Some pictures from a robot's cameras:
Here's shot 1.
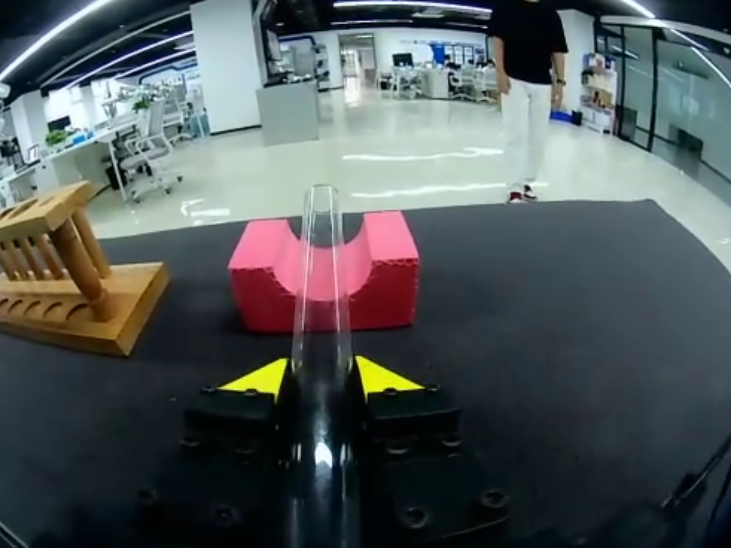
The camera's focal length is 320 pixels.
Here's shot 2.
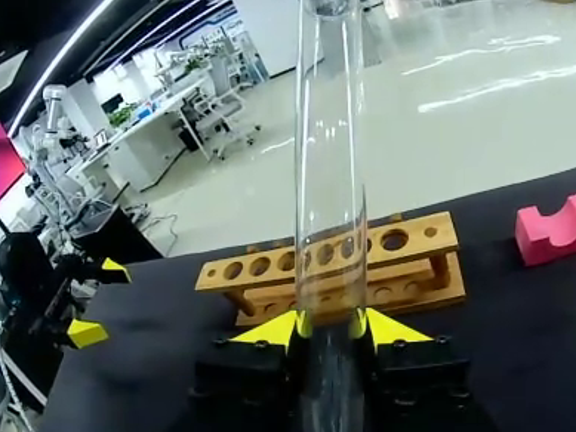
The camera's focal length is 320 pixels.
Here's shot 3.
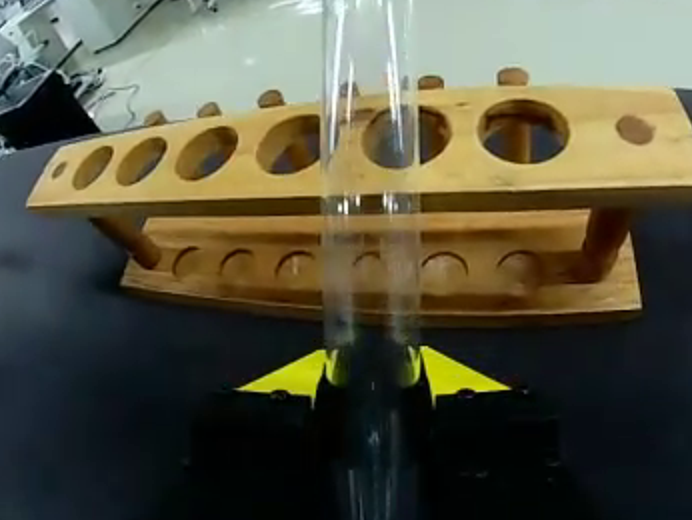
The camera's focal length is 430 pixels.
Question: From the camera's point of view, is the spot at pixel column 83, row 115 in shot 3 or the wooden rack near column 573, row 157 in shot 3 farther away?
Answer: the spot at pixel column 83, row 115 in shot 3

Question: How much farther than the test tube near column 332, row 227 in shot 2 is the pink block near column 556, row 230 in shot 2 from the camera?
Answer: 0.12 metres

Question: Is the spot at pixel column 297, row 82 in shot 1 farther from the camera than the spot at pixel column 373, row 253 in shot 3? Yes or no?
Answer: yes

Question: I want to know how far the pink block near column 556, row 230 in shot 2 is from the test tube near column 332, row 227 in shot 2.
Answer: 0.26 metres

